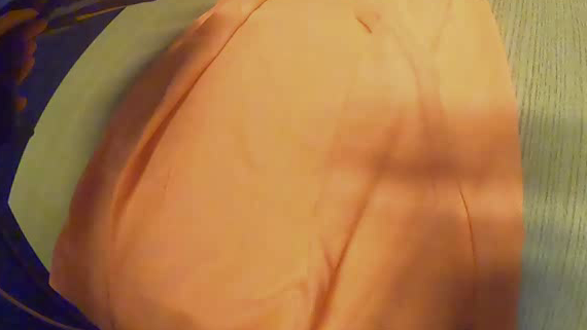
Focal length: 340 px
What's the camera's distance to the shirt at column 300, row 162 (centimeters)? 17.3 cm
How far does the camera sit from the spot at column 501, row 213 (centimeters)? 12.3 cm
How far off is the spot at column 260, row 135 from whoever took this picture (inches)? 7.5 in
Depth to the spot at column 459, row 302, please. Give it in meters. 0.114 m
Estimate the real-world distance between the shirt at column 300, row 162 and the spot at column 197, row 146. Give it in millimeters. 77 mm
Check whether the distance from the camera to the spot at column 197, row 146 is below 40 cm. Yes
